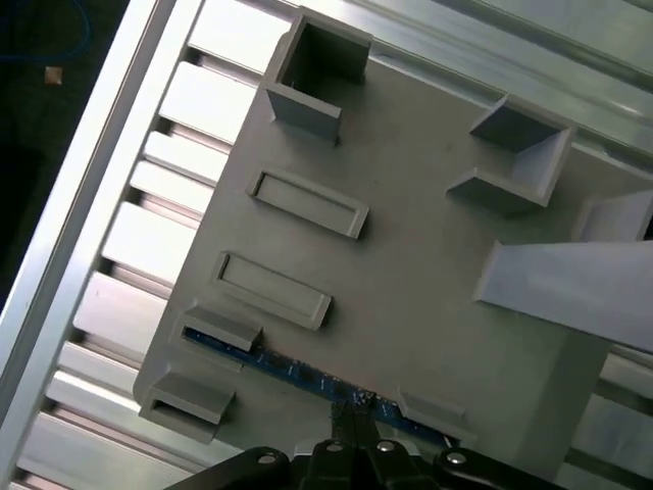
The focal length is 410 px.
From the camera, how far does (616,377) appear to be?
0.213 meters

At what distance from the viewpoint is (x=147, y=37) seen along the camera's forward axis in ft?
0.683

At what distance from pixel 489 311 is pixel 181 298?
6.13 inches

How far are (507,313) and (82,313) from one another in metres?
0.219

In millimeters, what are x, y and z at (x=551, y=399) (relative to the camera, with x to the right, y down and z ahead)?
(116, 76, 205)

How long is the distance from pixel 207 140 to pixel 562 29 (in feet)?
0.639

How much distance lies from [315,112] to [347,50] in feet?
0.112

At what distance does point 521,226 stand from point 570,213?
0.086 feet

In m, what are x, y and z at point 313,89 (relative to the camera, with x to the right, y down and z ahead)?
(-0.006, -0.081, 0.202)

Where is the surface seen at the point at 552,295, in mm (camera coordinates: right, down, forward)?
(79, 16, 140)

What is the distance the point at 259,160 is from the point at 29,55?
1179mm

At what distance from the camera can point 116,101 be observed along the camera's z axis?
208 mm

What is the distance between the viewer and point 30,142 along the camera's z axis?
1.017m

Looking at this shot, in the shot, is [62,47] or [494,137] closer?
[494,137]

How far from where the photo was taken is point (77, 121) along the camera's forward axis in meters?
1.015

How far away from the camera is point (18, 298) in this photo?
0.682 feet

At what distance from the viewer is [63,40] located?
1017 mm

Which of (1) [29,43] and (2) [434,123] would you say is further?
(1) [29,43]

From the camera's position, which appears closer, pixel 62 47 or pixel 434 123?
pixel 434 123

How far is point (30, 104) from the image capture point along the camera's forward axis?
101.8cm

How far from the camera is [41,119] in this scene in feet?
3.337
